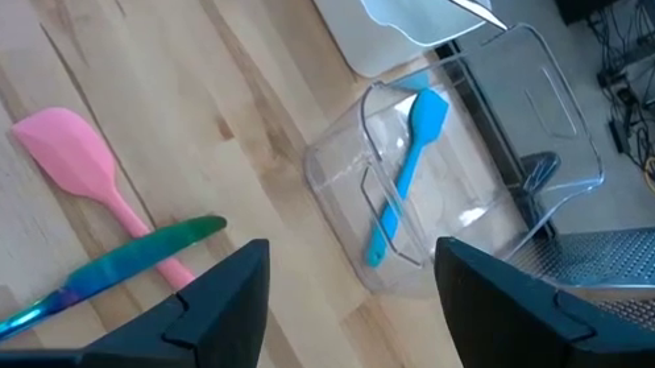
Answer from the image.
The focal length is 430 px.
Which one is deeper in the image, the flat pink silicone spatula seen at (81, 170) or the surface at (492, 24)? surface at (492, 24)
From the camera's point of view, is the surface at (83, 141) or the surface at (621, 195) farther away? surface at (621, 195)
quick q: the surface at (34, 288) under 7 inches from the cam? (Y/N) N
